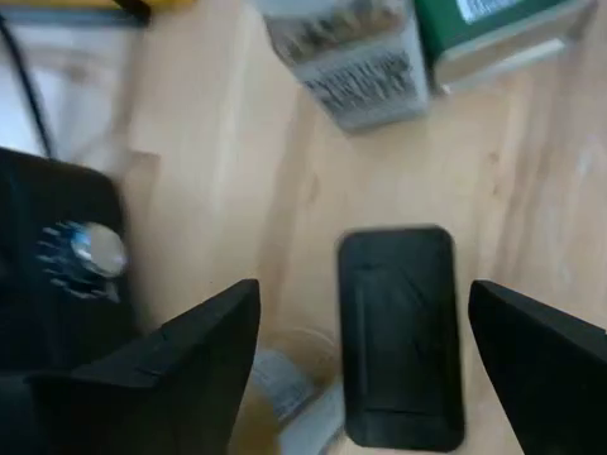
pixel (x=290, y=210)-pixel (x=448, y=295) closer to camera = pixel (x=448, y=295)
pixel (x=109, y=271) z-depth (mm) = 192
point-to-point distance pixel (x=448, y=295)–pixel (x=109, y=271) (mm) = 155
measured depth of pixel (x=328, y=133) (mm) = 201
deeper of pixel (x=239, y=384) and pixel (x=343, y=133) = pixel (x=343, y=133)
